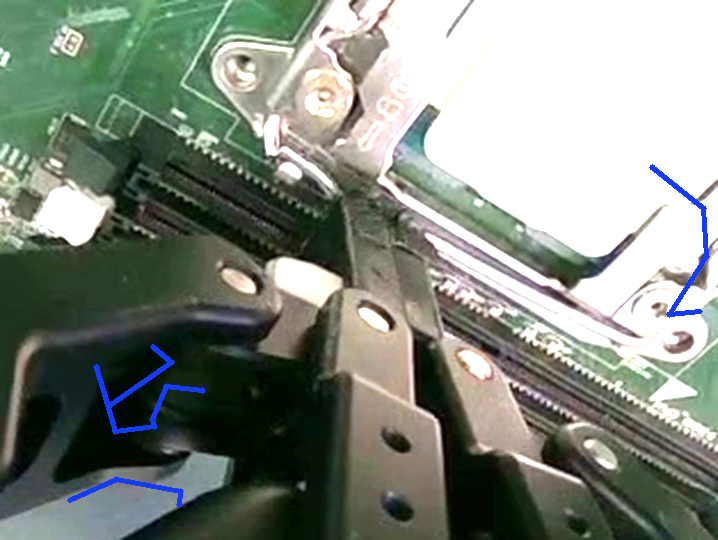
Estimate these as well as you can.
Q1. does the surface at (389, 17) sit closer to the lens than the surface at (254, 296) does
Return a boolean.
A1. False

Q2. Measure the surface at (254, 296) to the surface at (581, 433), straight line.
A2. 0.048 m.

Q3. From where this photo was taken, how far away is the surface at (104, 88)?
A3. 0.146 m.

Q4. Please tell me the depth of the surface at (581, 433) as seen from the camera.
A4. 0.122 m.

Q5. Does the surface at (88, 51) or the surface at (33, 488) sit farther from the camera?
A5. The surface at (88, 51).

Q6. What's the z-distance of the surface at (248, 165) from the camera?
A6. 0.154 m.

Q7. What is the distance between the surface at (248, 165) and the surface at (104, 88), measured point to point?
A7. 0.027 m.

